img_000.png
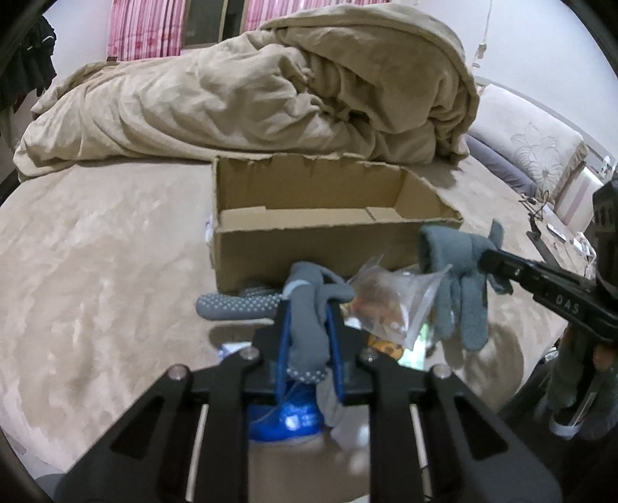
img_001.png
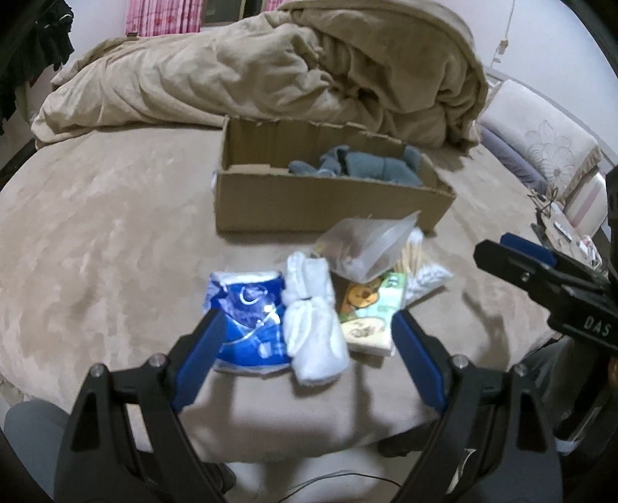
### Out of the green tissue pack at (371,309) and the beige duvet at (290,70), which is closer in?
The green tissue pack

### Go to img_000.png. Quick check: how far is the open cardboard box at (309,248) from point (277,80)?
Approx. 31.0cm

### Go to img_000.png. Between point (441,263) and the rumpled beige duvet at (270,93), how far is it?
Approx. 33.9cm

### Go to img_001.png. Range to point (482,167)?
Approx. 58.6cm

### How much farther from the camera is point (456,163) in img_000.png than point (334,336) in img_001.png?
52.4cm

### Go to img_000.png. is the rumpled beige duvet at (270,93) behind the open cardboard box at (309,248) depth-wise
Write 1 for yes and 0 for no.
1

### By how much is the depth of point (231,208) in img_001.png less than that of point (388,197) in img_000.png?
13.8cm

